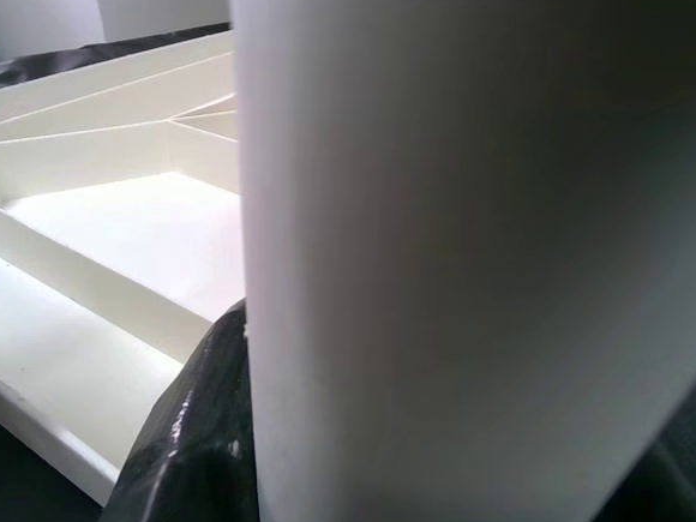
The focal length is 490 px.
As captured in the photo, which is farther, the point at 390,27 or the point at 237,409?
the point at 237,409

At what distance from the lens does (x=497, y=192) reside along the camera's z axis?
45mm

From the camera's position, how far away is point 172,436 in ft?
0.192

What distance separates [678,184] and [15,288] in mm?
202

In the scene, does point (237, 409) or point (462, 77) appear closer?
point (462, 77)

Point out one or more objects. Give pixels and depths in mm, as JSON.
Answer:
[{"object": "leg", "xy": [466, 246], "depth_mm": 48}]

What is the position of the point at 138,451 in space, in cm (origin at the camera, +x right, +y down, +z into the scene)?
(-2.6, 2.4, 6.1)

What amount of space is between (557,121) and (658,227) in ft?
0.053

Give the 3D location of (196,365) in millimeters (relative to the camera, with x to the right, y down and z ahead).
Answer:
(-21, 14, 68)

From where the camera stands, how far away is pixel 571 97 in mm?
42

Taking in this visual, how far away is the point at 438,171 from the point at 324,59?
14mm

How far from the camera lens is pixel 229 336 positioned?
0.232 ft

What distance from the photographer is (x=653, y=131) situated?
0.144ft

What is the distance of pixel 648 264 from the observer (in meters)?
0.051

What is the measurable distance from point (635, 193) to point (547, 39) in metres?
0.017

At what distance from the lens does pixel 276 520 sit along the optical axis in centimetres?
6.1

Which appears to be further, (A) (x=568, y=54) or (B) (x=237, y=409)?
(B) (x=237, y=409)

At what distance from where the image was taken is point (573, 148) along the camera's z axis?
0.044m
